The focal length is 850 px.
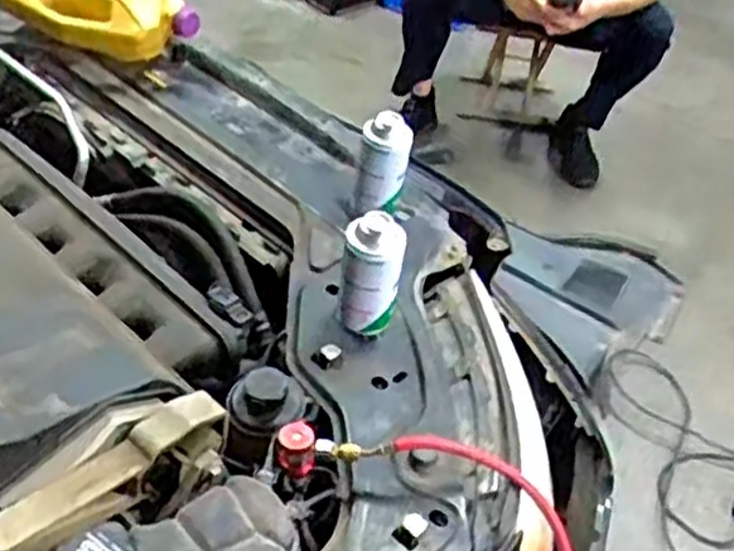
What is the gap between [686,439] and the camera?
5.742 ft

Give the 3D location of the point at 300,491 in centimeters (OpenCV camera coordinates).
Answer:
(-6.4, 20.8, 81.5)

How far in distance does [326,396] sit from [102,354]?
23.4 cm

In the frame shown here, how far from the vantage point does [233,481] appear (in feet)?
2.345

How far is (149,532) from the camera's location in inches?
25.72

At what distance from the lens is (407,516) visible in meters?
0.776

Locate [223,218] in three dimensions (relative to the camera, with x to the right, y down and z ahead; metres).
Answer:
(-0.189, -0.075, 1.117)

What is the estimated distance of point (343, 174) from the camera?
1202 mm

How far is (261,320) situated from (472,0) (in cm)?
161.1

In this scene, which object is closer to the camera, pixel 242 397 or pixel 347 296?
pixel 242 397

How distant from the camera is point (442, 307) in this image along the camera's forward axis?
1.028 meters

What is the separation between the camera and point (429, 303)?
103.4cm

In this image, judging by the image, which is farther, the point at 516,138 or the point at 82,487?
the point at 516,138

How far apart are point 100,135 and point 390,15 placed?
1.630 metres

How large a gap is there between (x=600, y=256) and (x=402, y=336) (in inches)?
51.06

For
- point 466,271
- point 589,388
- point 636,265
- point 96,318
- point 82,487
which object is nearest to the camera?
point 82,487

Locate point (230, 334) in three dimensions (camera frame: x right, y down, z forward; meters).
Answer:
(-0.146, 0.063, 0.902)

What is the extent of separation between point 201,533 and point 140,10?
1.109 m

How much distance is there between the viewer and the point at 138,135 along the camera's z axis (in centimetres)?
125.4

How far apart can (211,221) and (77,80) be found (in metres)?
0.434

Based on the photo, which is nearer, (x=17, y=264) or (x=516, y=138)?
(x=17, y=264)

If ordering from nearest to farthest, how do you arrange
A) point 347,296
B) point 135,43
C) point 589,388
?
point 347,296 → point 135,43 → point 589,388

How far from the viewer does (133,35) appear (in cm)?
130.3
